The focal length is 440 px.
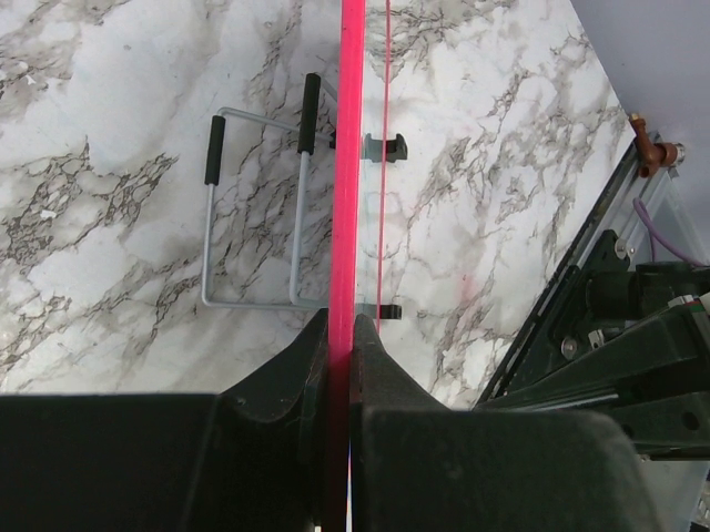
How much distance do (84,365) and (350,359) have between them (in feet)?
0.852

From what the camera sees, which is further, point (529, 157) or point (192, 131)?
point (529, 157)

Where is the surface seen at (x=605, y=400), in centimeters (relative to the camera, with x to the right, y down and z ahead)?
(13.5, 7.1, 23.5)

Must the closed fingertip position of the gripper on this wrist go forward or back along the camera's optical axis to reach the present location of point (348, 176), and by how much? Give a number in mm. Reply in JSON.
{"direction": "back", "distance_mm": 37}

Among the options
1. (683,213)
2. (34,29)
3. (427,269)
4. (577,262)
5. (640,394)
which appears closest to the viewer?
(640,394)

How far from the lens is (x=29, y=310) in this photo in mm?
272

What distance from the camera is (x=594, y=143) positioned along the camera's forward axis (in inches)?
23.70

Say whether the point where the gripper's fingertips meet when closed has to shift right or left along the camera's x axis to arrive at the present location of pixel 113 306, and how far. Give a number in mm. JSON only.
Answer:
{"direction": "left", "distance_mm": 161}

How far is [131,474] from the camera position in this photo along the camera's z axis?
0.104 ft

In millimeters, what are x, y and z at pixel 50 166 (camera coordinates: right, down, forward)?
(-200, -68, 279)

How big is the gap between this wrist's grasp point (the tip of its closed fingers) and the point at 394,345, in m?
0.277

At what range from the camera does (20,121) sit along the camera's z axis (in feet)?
0.890

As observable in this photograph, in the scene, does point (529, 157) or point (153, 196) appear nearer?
point (153, 196)

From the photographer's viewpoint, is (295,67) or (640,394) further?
(295,67)

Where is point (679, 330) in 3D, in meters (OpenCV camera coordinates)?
(0.148, 0.027, 0.197)

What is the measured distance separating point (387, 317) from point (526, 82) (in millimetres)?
355

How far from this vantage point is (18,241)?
0.269m

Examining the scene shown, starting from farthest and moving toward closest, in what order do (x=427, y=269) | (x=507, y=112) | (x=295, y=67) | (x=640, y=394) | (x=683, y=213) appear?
(x=683, y=213)
(x=507, y=112)
(x=427, y=269)
(x=295, y=67)
(x=640, y=394)

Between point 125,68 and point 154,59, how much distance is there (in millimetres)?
22

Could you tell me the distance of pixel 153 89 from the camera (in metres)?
0.312

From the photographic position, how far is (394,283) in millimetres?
419

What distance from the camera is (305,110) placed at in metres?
0.365

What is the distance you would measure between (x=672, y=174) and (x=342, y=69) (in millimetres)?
792

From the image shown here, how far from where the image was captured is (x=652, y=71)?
0.611 m

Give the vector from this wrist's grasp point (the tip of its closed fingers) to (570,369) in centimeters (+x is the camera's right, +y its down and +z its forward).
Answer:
(12.3, 3.5, 8.6)

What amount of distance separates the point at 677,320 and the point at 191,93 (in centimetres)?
34.0

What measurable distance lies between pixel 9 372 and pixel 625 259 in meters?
0.701
